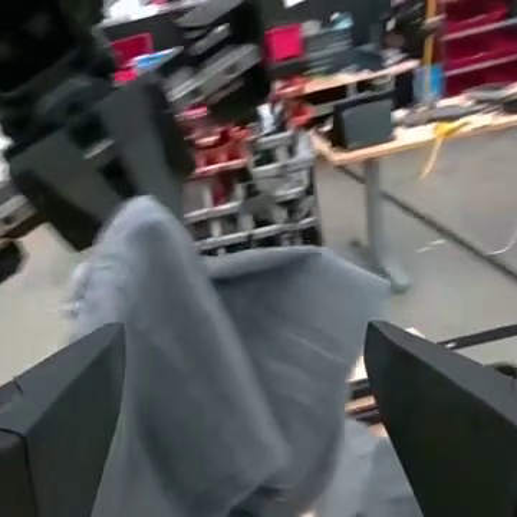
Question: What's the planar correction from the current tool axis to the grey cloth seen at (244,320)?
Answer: It's 7 mm to the right and 24 mm down.

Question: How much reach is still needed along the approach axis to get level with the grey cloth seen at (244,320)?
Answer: About 55 mm, forward only.

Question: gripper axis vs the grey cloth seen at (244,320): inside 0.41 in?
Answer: no

